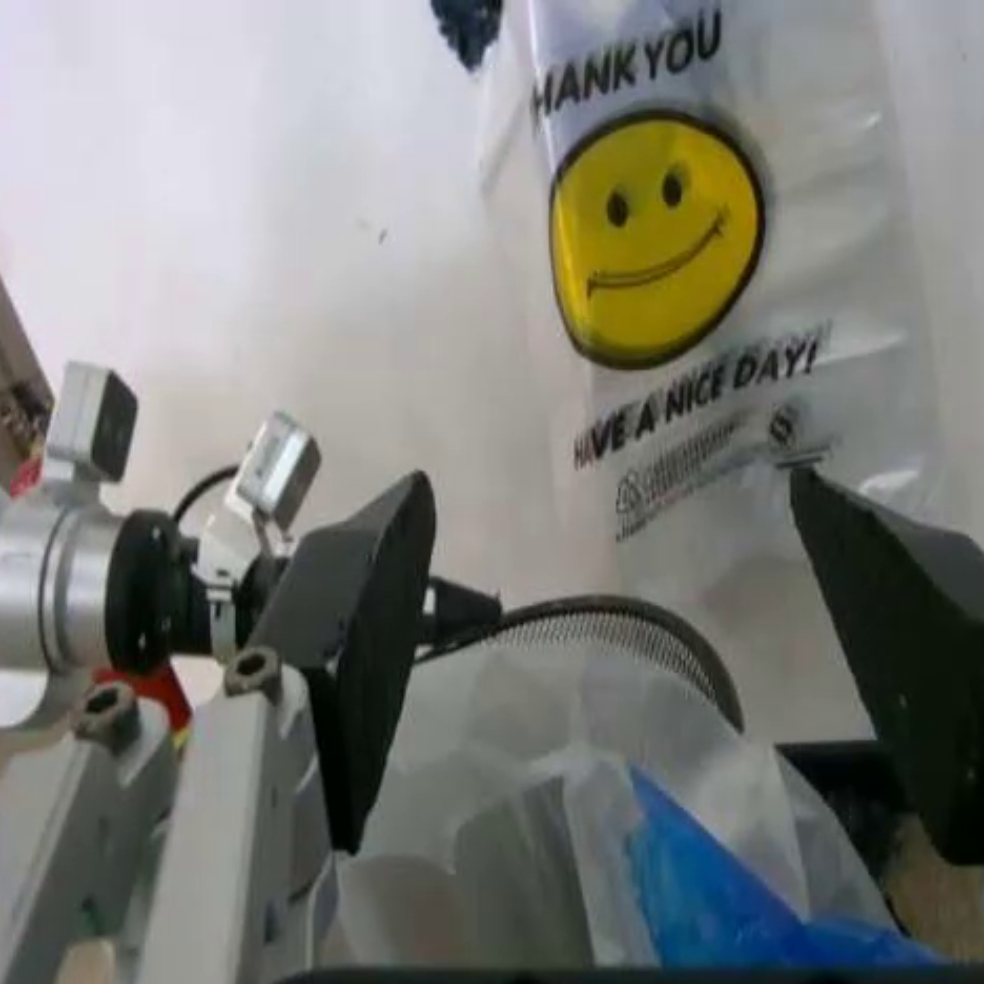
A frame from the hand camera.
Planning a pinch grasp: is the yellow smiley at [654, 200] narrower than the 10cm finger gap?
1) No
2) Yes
1) No
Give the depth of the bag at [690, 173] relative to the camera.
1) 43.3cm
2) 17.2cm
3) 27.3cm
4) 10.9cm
1) 43.3cm
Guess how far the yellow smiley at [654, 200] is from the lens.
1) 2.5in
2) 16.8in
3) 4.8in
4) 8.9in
2) 16.8in
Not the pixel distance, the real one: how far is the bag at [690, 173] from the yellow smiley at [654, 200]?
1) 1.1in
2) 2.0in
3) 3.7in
1) 1.1in
